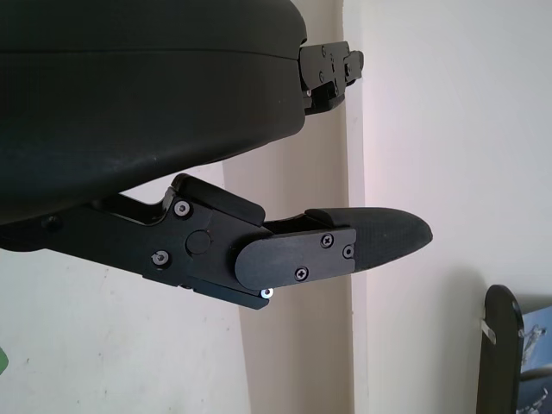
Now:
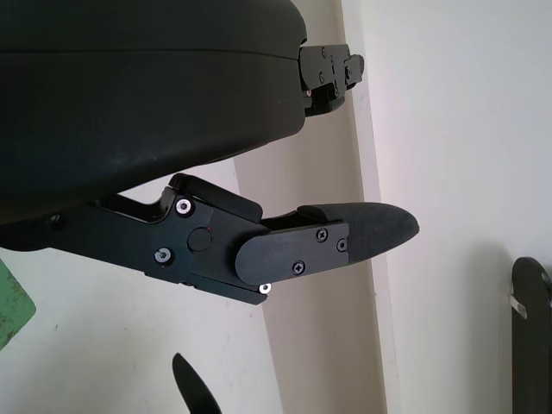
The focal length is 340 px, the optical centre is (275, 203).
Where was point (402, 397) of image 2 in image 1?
[372, 412]
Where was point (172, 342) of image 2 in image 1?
[146, 360]
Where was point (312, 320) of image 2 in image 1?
[289, 333]
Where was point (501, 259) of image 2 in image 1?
[476, 285]
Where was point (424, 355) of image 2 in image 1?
[396, 373]
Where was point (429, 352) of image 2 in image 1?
[402, 370]
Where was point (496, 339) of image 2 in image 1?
[465, 361]
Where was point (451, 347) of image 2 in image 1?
[423, 366]
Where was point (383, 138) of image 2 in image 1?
[370, 160]
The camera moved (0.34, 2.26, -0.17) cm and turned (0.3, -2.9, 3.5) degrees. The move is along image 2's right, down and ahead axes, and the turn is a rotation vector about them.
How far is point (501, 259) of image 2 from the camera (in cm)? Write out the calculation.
In image 1: (476, 285)
Lens distortion: small
Without the rotation = (476, 285) rotated by (-0.3, 2.9, -3.5) degrees = (505, 276)
Shift in y = 276 − 259 = 17 px
Pixels from centre = 276 − 203 = 73 px
Depth = (focal length × move down − pixels from centre × move ahead) / shift = (340 × 2.26 − 73 × (-0.17)) / 17 = (768.4 − (-12.41)) / 17 = 780.81 / 17 = 45.9 cm
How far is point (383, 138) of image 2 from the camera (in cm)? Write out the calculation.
In image 1: (370, 160)
Lens distortion: small
Without the rotation = (370, 160) rotated by (-0.3, 2.9, -3.5) degrees = (386, 155)
Shift in y = 155 − 138 = 17 px
Pixels from centre = 155 − 203 = -48 px
Depth = (focal length × move down − pixels from centre × move ahead) / shift = (340 × 2.26 − (-48) × (-0.17)) / 17 = (768.4 − 8.16) / 17 = 760.24 / 17 = 44.7 cm
